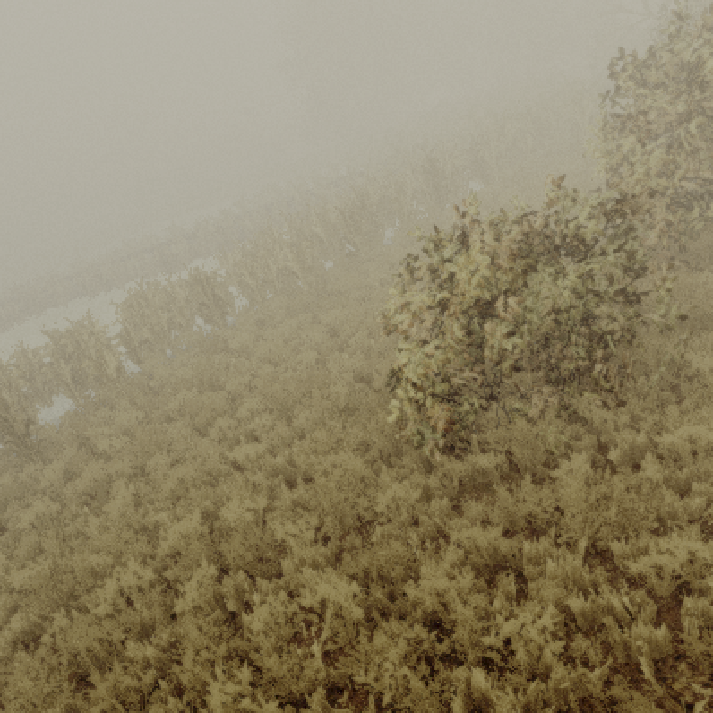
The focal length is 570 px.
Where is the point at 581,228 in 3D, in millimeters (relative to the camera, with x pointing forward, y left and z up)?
(6644, -2451, 1405)

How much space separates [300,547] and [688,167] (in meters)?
7.57

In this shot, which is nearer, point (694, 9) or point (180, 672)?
point (180, 672)

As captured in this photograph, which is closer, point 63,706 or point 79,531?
point 63,706

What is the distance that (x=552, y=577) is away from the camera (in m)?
4.78

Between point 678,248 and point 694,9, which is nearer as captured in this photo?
point 678,248

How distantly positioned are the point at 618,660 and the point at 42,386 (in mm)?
14689

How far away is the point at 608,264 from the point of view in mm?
6742

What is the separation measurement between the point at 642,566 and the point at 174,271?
26948mm

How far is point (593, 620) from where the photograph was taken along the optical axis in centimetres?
458

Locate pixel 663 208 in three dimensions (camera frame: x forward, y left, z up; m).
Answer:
(8.90, -4.44, 2.14)

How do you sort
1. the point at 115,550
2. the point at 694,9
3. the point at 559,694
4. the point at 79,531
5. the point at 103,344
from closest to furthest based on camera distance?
the point at 559,694 → the point at 115,550 → the point at 79,531 → the point at 103,344 → the point at 694,9

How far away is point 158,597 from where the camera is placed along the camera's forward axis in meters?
6.11

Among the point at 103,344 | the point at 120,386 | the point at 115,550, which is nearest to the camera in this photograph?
the point at 115,550

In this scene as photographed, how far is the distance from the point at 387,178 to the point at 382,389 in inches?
527

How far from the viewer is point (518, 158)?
20.6 metres

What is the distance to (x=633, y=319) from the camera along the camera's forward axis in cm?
663

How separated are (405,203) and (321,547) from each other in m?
14.4

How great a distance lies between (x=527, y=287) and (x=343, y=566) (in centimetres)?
341

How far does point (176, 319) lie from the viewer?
14.8 metres

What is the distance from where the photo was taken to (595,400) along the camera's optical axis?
6399 millimetres

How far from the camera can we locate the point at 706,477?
5466 mm
